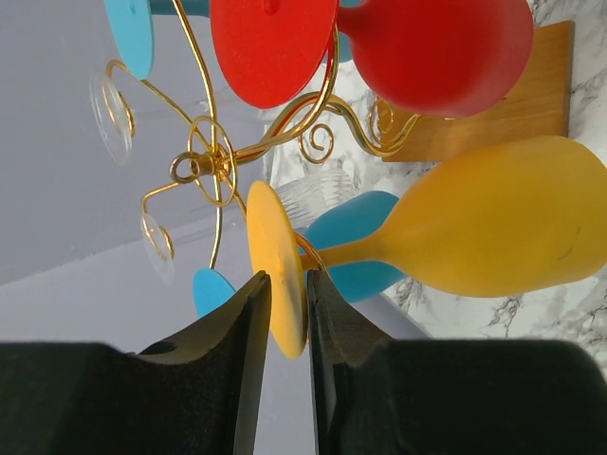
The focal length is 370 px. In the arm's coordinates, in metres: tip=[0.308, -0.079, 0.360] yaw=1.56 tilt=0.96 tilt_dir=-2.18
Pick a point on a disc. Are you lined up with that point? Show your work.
Disc: at (272, 246)
Spot straight below the gripper: (345, 255)
Error right in the image ≈ -0.016 m
Error up in the image ≈ 0.008 m
Image right, in the arm's axes = (cos(yaw), sin(yaw)) = (cos(1.56), sin(1.56)) = (0.011, 1.000)
Image up, in the arm's axes = (-sin(yaw), cos(yaw)) = (-1.000, 0.011)
Move = error right * image right + error up * image up = -0.016 * (0.011, 1.000) + 0.008 * (-1.000, 0.011) = (-0.008, -0.016) m
New position = tip + move = (0.308, -0.079) + (-0.008, -0.016) = (0.300, -0.095) m
Distance to move = sqrt((-0.008)^2 + (-0.016)^2) = 0.018 m
Lined up (within 0.02 m)? 0.018 < 0.02, so yes
